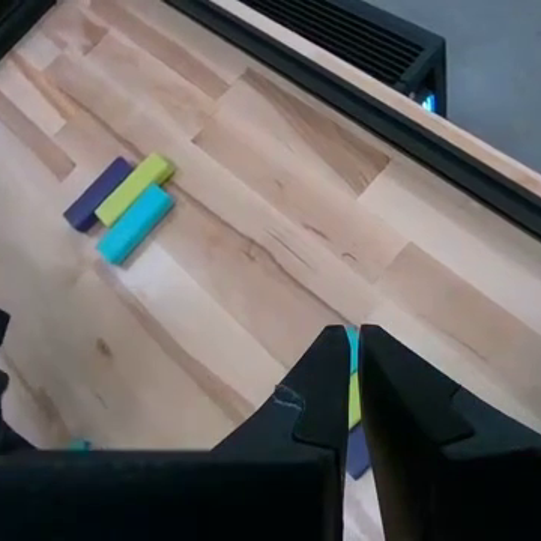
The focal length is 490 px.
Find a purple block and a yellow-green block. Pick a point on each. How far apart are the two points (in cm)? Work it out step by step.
Purple block: at (78, 215), depth ≈ 43.4 cm
Yellow-green block: at (155, 170), depth ≈ 42.8 cm
Offset across the image ≈ 8.1 cm
Depth offset = 43.4 − 42.8 = 0.6 cm
Straight-line distance = √(offset across the image² + depth offset²) = √(8.1² + 0.6²) = 8.1 cm
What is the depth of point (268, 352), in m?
0.365
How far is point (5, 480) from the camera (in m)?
0.033
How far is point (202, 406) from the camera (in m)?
0.366
